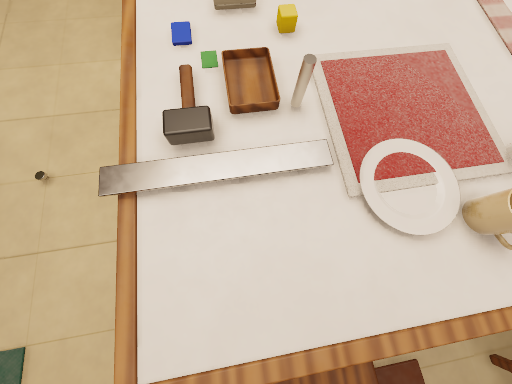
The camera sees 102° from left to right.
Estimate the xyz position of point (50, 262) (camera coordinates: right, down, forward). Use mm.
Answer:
(-1136, 390, 1154)

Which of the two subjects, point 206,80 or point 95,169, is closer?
point 206,80

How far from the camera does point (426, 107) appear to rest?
56.2cm

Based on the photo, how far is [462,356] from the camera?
3.654 feet

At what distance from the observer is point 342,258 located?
452 mm

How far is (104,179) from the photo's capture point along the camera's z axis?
45.6cm

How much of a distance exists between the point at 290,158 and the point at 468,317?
49.1cm

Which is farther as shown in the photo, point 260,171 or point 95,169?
point 95,169

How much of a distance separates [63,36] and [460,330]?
2.673 metres

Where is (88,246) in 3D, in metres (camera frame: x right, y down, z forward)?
(-0.952, 0.310, 1.186)

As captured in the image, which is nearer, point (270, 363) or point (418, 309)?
point (270, 363)

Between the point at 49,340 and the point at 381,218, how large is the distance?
1.602 meters

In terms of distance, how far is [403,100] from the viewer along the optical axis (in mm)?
565

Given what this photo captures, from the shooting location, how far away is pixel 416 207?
1.600 ft

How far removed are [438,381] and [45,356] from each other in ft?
6.532

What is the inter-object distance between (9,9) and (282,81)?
101.01 inches

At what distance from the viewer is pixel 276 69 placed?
1.938ft

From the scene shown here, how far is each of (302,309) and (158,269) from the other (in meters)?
0.305

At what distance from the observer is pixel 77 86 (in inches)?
58.37

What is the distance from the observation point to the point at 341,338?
0.409 metres

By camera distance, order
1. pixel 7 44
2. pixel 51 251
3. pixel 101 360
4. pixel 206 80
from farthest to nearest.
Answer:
1. pixel 7 44
2. pixel 51 251
3. pixel 101 360
4. pixel 206 80

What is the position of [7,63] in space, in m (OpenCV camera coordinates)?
(-1.800, -0.931, 1.511)

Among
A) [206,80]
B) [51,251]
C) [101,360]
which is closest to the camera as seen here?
[206,80]
